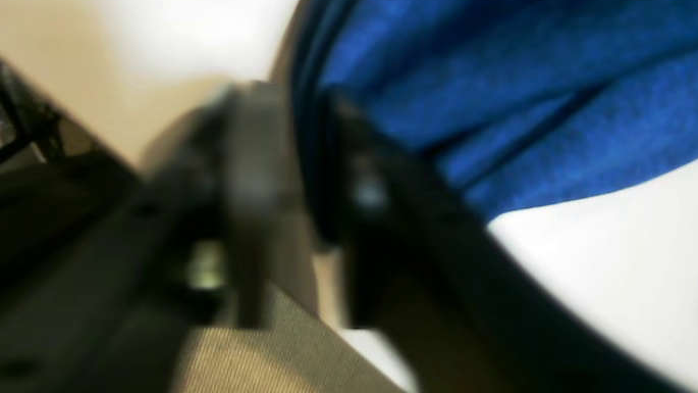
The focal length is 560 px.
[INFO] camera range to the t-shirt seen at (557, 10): 5 in
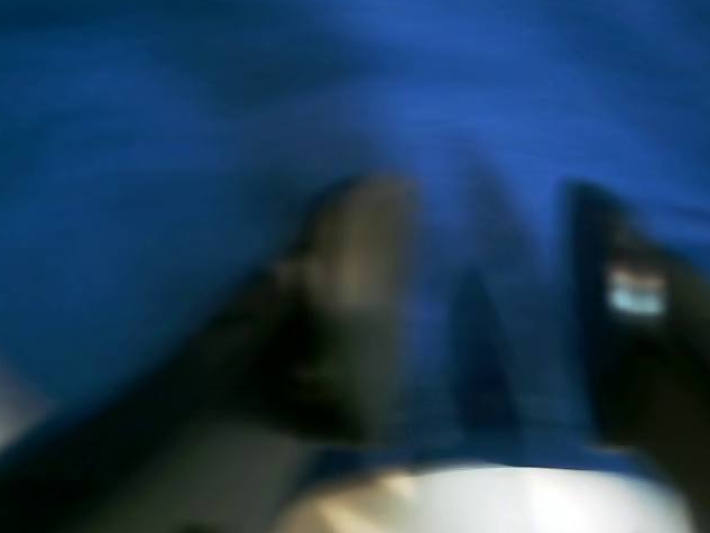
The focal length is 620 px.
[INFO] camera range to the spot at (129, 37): 6 in
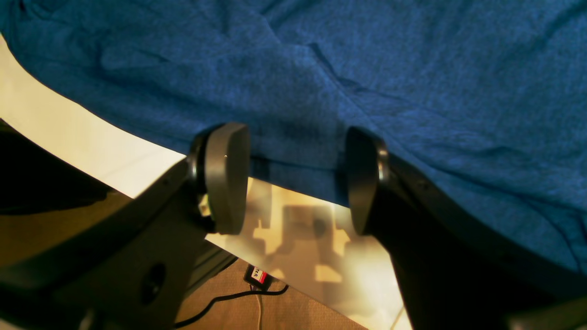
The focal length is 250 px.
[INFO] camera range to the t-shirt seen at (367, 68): 7 in
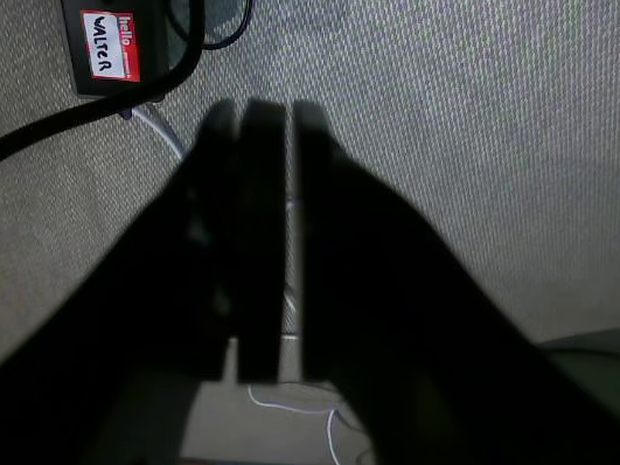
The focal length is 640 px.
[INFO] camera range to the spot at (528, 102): 33 in
